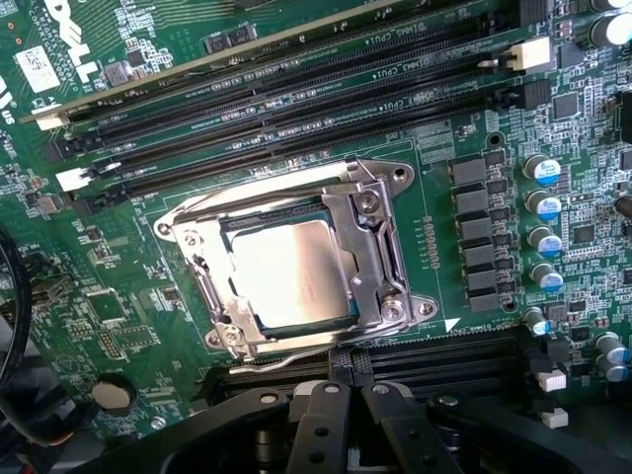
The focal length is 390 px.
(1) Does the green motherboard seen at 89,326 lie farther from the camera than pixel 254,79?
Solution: Yes.
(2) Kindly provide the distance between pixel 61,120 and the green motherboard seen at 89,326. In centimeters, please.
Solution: Approx. 10.5 cm.
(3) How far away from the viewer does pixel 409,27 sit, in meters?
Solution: Approx. 0.115 m.
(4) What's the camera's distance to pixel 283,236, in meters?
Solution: Approx. 0.144 m.
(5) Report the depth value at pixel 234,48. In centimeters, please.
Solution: Approx. 12.1 cm.
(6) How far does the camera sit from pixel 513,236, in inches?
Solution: Approx. 5.6 in.
